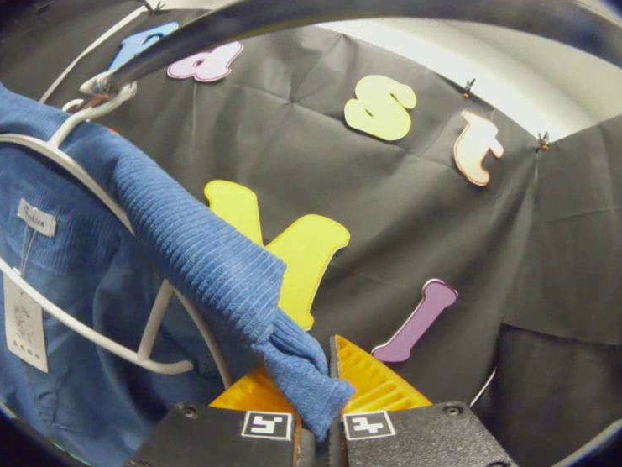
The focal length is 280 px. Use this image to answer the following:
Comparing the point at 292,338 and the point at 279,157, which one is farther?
the point at 279,157

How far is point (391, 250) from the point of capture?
0.623 metres

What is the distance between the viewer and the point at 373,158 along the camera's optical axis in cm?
63.6

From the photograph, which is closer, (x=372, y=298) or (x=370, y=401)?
(x=370, y=401)

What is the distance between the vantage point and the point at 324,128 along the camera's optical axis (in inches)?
24.82

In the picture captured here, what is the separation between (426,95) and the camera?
0.691 meters

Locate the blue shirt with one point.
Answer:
(116, 260)

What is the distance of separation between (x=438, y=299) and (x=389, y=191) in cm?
34.6

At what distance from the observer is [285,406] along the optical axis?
0.246ft

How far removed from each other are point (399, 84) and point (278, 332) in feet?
2.798

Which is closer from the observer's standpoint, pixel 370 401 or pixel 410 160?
pixel 370 401

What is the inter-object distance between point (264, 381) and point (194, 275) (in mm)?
56

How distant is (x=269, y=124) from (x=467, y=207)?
59.4 cm

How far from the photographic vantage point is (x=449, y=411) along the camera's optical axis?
0.181 feet

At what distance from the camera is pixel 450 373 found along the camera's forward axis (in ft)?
1.986

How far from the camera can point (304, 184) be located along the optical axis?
61.3 cm

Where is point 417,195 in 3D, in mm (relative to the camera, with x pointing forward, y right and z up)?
(636, 269, 110)

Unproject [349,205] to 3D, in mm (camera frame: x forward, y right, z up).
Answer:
(619, 90, 74)
